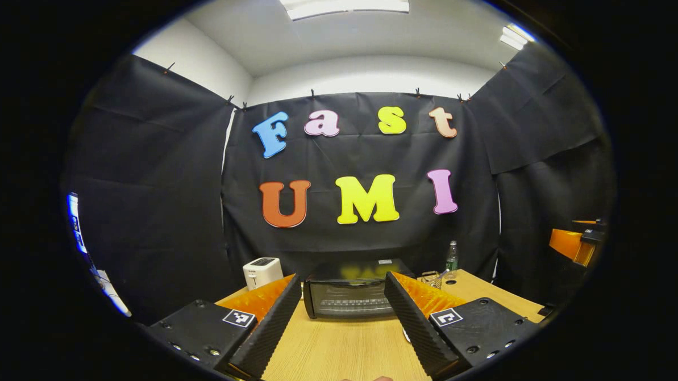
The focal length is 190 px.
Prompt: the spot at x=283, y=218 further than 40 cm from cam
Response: yes

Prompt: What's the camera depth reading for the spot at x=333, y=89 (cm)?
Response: 114.8 cm

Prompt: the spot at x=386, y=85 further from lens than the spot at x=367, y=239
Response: yes

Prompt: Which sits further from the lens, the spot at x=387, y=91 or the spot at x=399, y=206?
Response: the spot at x=387, y=91

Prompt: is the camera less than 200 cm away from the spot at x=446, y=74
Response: yes

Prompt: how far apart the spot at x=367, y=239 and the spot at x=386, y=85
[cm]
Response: 127.8 cm

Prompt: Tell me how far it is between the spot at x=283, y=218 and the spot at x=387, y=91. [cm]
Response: 122.4 cm

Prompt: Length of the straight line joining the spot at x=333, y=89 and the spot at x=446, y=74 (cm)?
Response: 104.7 cm

